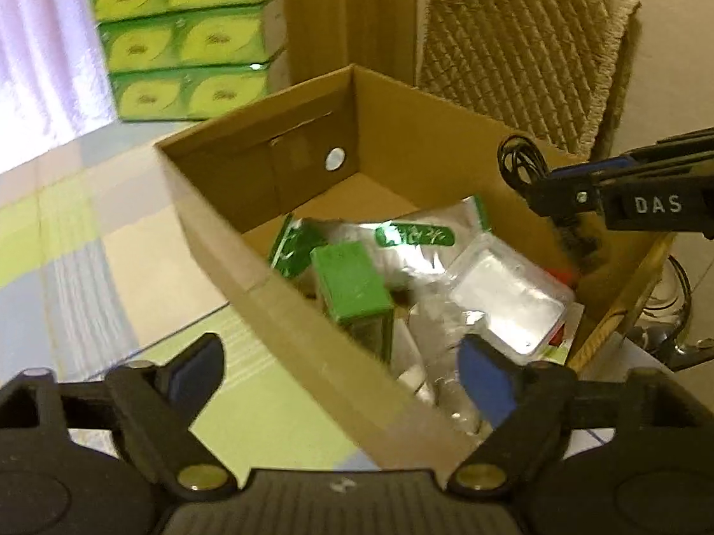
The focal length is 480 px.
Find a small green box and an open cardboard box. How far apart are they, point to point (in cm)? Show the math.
Small green box: pixel (353, 277), depth: about 24.8 cm
Open cardboard box: pixel (251, 266), depth: about 26.7 cm
Gap across the image: about 5.8 cm
Depth gap = 26.7 - 24.8 = 1.9 cm
Straight-line distance = sqrt(gap across the image^2 + depth gap^2) = sqrt(5.8^2 + 1.9^2) = 6.1 cm
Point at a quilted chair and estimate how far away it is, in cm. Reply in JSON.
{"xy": [517, 42], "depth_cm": 74.1}
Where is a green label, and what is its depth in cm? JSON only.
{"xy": [415, 233], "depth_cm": 36.2}
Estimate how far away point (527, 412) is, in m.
0.078
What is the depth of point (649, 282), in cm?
22.2
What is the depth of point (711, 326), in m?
0.670
